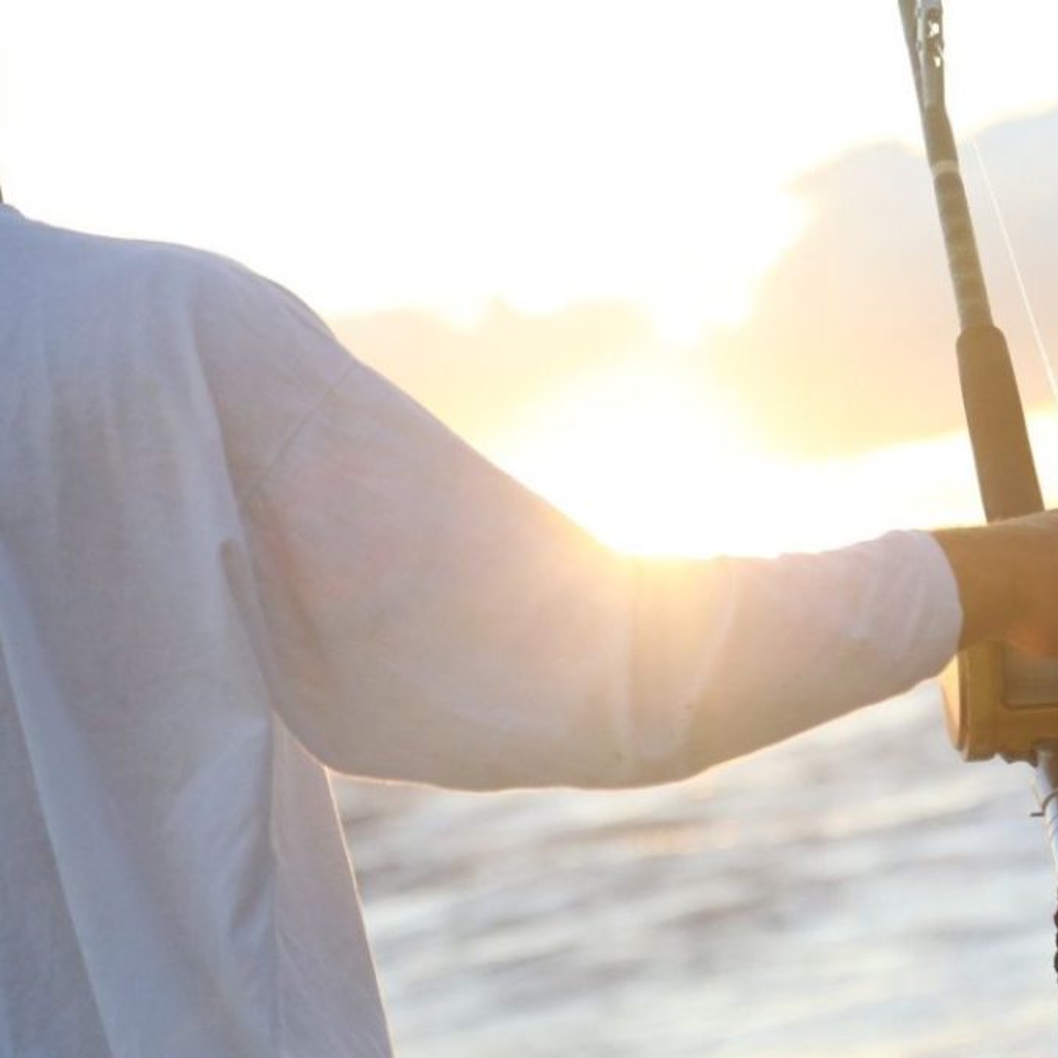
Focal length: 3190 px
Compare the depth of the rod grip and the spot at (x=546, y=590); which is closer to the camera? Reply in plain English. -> the spot at (x=546, y=590)
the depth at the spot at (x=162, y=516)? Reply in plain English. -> Estimated at 1.35 m.
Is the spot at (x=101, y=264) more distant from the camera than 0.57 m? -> Yes
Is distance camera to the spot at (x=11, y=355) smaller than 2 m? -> Yes
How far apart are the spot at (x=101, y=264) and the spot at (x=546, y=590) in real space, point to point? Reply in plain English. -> About 0.24 m.
